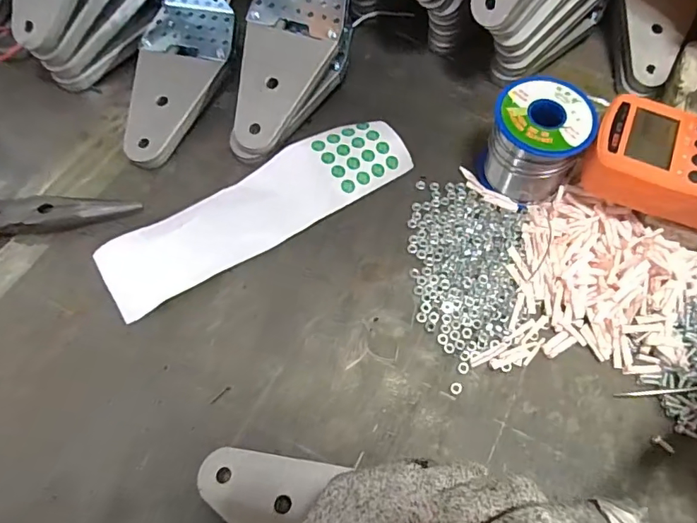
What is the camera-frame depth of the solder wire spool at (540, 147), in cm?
34.1
